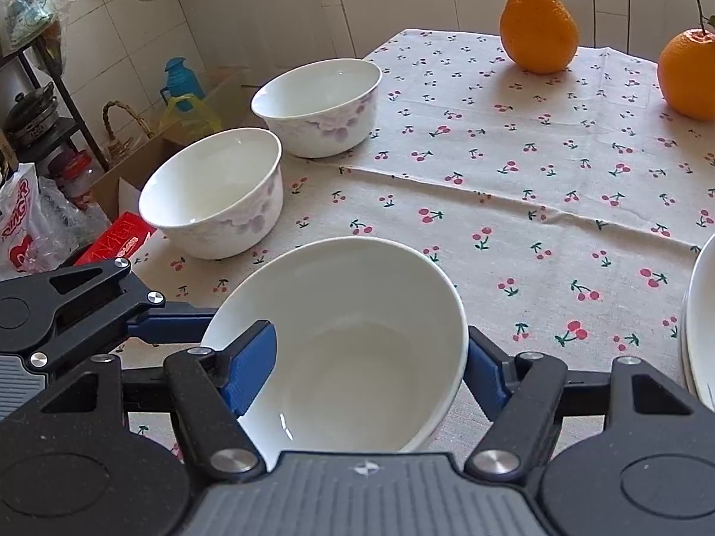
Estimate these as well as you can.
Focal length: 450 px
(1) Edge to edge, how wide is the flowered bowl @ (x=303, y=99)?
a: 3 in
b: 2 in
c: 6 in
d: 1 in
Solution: a
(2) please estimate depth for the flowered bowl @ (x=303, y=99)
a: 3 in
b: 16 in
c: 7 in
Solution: b
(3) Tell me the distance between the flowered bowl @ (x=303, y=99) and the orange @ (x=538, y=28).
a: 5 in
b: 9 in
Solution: b
